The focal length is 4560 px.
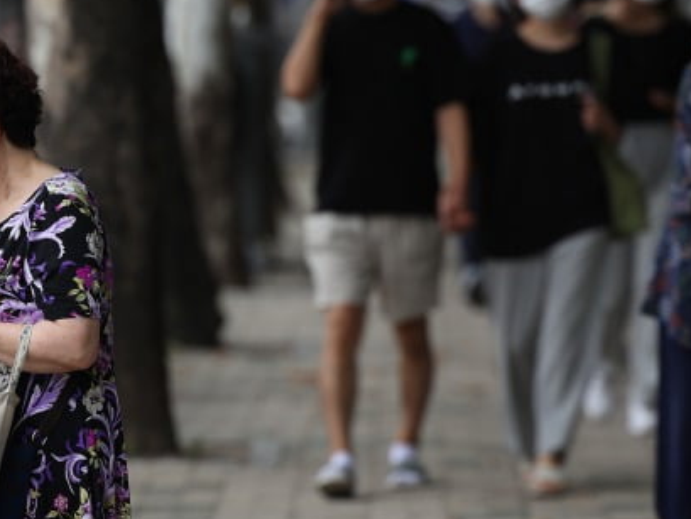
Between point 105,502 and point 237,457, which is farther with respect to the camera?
point 237,457

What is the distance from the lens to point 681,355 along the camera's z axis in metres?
13.7

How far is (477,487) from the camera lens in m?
18.9

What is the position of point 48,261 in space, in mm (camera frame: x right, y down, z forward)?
(-601, 3, 9216)

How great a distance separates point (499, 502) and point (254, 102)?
21069 millimetres

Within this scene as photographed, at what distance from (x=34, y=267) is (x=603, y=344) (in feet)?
36.1

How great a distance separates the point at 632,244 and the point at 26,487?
1284 cm

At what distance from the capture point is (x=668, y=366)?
13.8 metres

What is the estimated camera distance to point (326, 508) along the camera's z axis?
59.3 ft

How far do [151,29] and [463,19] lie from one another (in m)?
7.85

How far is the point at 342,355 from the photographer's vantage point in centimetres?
1827

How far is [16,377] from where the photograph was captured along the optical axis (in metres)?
9.11

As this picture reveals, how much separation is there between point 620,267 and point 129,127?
234 cm

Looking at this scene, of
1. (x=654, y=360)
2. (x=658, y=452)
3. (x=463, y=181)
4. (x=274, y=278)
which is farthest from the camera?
(x=274, y=278)

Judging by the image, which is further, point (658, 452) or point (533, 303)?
point (533, 303)

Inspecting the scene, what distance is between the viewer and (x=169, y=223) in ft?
92.4

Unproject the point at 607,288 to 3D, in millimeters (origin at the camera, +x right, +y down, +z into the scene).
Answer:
(1136, 125, 19787)

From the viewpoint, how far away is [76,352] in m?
9.13

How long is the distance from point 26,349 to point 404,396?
983 cm

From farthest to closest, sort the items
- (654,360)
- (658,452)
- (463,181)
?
1. (654,360)
2. (463,181)
3. (658,452)

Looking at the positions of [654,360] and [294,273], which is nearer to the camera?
[654,360]

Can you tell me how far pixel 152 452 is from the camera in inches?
805

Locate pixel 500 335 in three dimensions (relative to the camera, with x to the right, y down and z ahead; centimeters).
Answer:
(64, 31, 1885)
